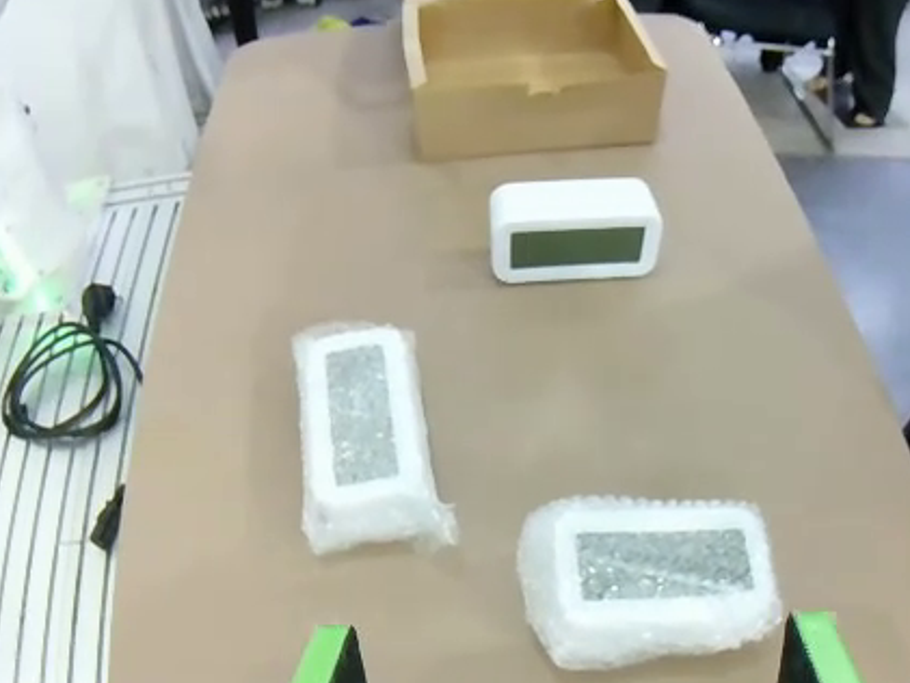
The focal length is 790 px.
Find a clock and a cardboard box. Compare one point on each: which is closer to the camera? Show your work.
Clock: pixel (556, 228), depth ≈ 60.0 cm
Cardboard box: pixel (528, 55), depth ≈ 84.6 cm
Compare the depths: 60.0 < 84.6
Closer to the camera: clock
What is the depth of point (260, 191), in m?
0.704
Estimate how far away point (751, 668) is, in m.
0.478
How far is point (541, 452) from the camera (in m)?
0.561
